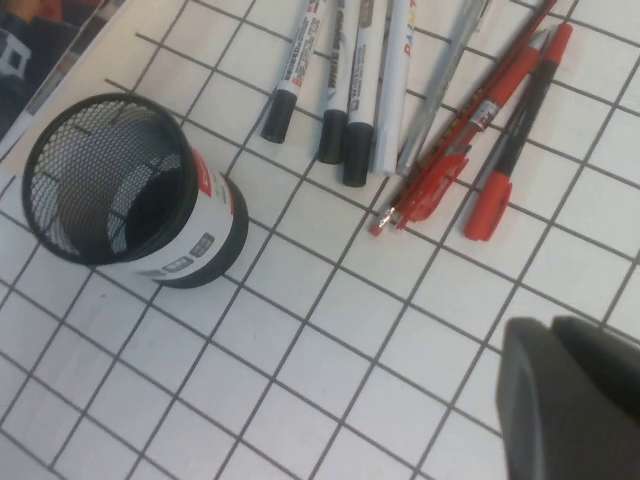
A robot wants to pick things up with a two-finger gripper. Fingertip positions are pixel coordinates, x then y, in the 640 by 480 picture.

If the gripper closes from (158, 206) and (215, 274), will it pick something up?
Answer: Yes

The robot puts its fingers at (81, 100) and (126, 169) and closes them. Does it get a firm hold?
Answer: Yes

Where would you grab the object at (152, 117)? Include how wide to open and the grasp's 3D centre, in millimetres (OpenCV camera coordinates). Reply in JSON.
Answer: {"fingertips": [[125, 321], [150, 213]], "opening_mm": 59, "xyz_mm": [-93, 11, 324]}

